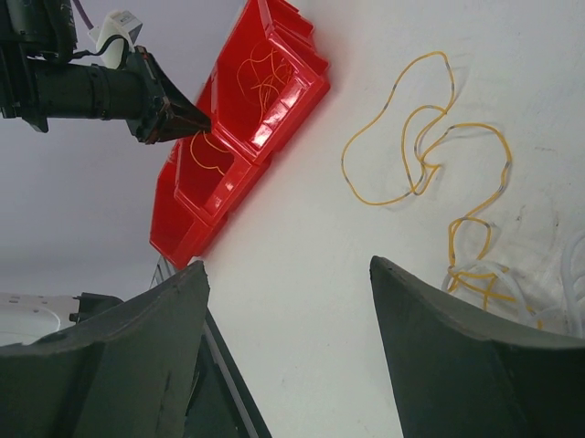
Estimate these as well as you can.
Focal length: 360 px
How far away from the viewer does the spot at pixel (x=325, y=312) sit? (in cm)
Approximately 28.1 cm
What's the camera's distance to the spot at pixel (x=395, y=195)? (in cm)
Approximately 25.1 cm
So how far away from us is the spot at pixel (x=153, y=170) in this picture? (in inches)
Approximately 28.5 in
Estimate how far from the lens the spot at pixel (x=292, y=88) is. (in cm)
Approximately 34.3 cm
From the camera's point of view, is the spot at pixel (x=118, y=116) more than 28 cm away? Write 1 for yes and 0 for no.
1
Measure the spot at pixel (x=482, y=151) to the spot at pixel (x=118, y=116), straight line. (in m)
Approximately 0.374 m
